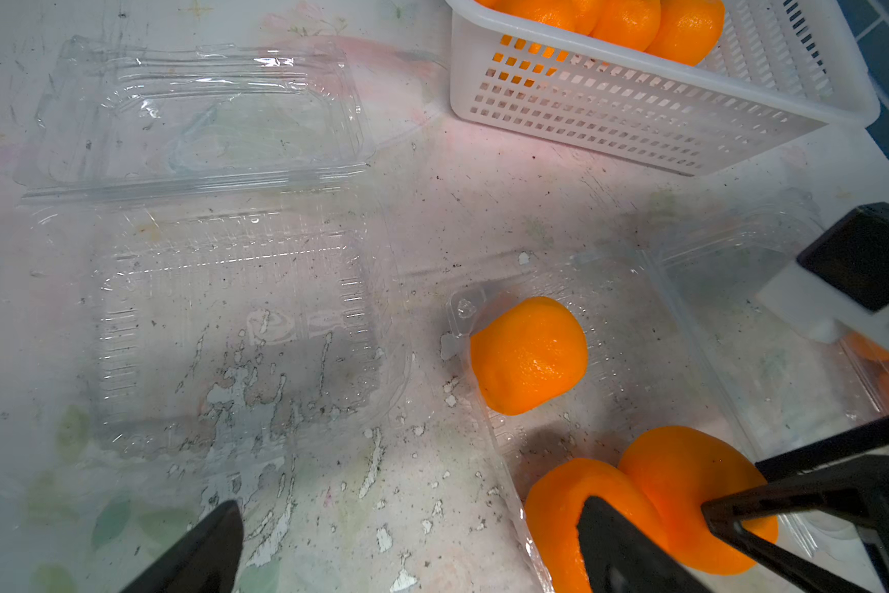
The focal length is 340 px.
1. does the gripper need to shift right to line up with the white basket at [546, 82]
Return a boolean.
True
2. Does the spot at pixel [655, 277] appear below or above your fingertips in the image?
Above
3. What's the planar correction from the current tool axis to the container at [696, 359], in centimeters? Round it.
right: 24, down: 8
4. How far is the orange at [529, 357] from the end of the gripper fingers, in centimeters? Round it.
12
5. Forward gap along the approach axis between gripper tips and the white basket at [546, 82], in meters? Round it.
0.26
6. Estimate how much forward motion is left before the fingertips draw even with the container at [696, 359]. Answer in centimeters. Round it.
18
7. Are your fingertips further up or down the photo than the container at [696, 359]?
Down
